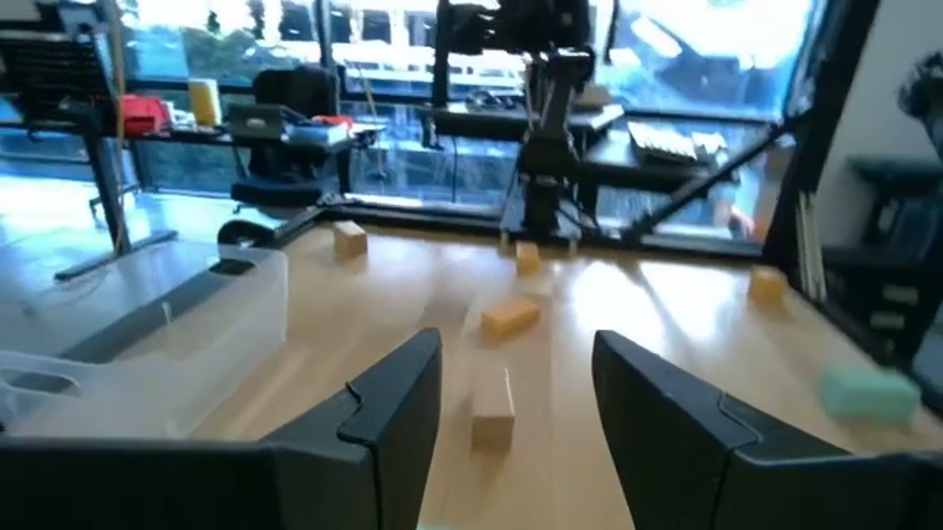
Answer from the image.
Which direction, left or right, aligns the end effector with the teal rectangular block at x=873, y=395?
Right.
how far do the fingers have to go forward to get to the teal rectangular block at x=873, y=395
About 23.9cm.
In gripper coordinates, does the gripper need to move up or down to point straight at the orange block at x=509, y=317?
Down.
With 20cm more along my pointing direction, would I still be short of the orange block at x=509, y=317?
Yes.
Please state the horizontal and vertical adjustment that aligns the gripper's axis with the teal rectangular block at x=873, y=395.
32.0cm right and 17.8cm down.
